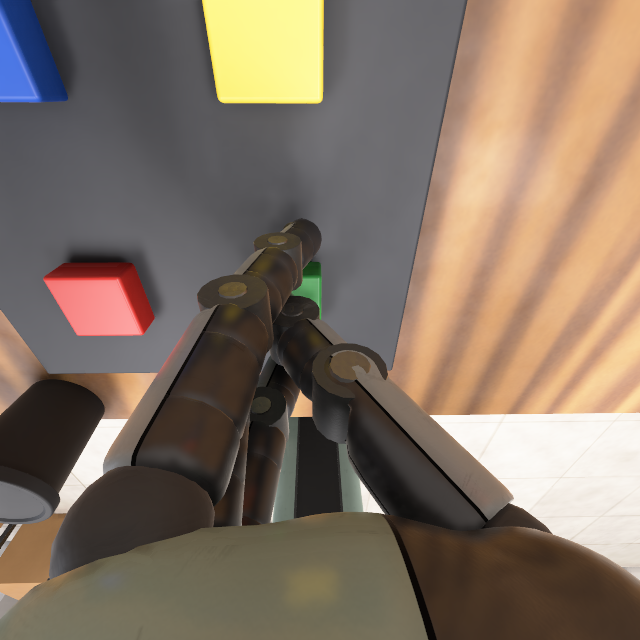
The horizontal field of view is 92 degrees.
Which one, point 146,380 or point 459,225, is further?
point 146,380

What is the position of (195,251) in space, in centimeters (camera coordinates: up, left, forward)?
(3.6, 6.5, 16.1)

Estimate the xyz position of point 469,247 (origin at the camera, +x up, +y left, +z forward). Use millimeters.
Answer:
(49, -101, 207)

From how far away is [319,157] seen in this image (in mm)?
135

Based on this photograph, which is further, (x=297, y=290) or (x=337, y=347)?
(x=297, y=290)

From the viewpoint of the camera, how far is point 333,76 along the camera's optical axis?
11.9 centimetres

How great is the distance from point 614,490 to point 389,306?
9.676ft

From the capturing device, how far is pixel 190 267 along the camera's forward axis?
0.166 meters

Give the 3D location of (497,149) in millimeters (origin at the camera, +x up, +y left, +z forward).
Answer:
(95, -99, 172)

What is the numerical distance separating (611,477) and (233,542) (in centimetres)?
286.2

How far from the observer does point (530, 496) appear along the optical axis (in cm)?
210.7

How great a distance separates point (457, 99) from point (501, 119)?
0.027 metres

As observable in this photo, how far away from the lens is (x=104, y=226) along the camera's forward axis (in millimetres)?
152

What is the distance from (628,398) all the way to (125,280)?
44.3 cm

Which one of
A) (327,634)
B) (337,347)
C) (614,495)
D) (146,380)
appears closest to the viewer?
(327,634)

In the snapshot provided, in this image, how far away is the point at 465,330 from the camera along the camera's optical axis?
0.250 meters

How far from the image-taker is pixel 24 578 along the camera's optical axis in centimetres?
185.4

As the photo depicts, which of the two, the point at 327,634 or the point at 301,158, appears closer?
the point at 327,634

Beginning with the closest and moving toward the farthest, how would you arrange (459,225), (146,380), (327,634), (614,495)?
(327,634) → (459,225) → (146,380) → (614,495)

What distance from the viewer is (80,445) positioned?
0.264 metres

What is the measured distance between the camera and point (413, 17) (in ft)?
0.359

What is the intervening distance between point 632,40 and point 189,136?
0.692 ft

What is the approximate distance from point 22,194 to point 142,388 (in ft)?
0.620
